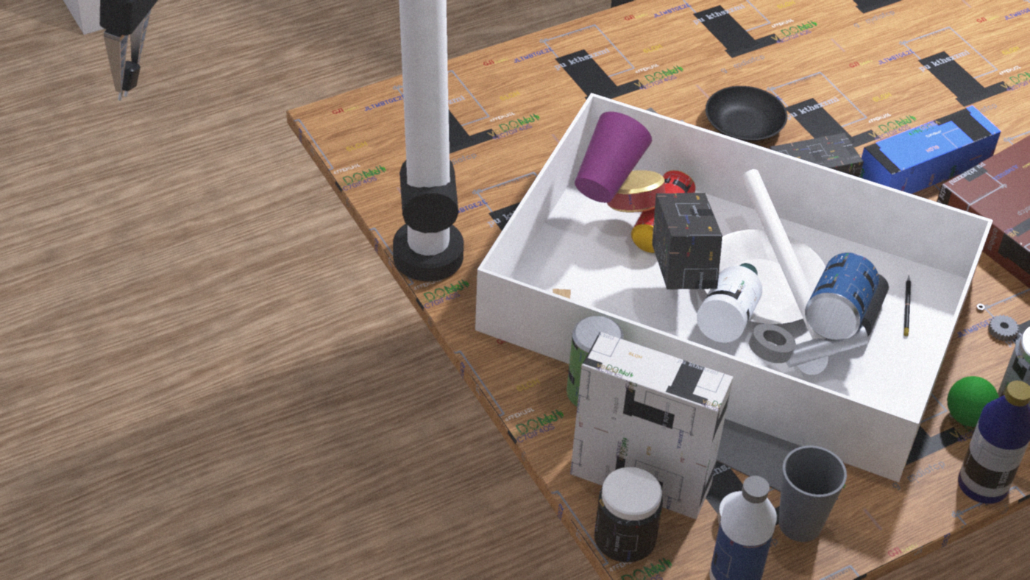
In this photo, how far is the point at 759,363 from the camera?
7.788 ft

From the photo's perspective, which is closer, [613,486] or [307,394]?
[613,486]

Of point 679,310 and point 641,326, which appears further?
point 679,310

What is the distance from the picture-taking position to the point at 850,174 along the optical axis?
2.56m

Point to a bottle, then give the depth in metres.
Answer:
[744,533], 2.025 metres

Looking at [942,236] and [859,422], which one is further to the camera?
[942,236]

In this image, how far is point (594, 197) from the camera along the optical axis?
8.061ft

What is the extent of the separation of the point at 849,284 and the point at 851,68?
645 millimetres

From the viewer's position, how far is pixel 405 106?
89.25 inches

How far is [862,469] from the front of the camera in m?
2.26

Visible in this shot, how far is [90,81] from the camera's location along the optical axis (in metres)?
3.93

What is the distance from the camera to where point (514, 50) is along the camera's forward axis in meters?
2.82

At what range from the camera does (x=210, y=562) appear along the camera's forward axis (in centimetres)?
306.1

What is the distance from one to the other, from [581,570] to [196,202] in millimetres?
1198

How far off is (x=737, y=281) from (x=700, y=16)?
2.312ft

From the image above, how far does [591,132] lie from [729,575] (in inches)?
31.18

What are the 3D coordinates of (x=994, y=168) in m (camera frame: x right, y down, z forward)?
(0.708, -0.180, 2.583)

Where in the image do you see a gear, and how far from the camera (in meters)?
(1005, 324), 2.435 meters

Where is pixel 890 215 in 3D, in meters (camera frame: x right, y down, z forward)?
(0.533, -0.106, 2.480)
